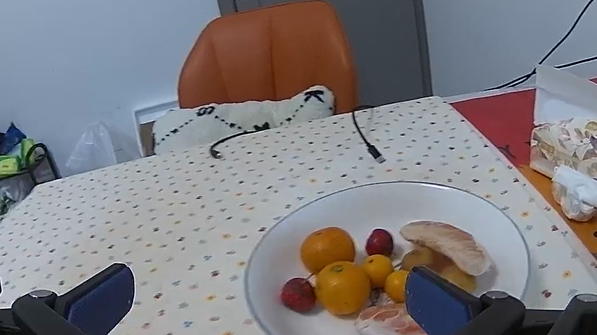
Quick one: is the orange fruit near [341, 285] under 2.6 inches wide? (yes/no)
Yes.
